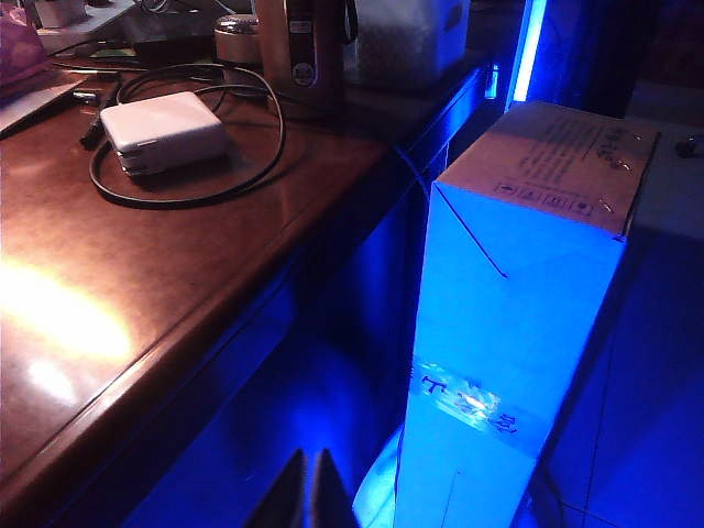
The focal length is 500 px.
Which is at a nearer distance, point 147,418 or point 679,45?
point 147,418

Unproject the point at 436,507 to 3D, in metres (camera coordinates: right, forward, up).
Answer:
(0.080, 0.520, -0.254)

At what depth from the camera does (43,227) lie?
33.0 centimetres

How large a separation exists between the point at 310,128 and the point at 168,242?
0.191 m

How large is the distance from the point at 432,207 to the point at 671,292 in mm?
1349

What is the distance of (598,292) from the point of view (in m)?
0.291

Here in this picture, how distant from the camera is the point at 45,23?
63.1 cm

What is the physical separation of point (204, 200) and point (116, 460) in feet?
0.615

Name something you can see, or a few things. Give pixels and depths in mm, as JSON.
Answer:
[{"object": "cardboard box", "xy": [529, 286], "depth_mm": 314}, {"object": "white power adapter", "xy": [163, 131], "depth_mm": 379}]

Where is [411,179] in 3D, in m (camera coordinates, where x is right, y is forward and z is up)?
(0.050, 0.467, 0.077)

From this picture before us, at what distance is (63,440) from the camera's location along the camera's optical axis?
0.204 m

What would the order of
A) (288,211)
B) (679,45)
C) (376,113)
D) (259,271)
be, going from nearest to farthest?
(259,271)
(288,211)
(376,113)
(679,45)

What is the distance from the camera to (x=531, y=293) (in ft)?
1.037

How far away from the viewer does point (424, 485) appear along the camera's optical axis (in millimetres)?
509

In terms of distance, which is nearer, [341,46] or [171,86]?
[341,46]

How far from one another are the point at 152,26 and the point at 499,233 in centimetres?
52.6

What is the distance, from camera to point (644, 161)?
33.2cm

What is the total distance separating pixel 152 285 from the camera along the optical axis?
0.281 meters
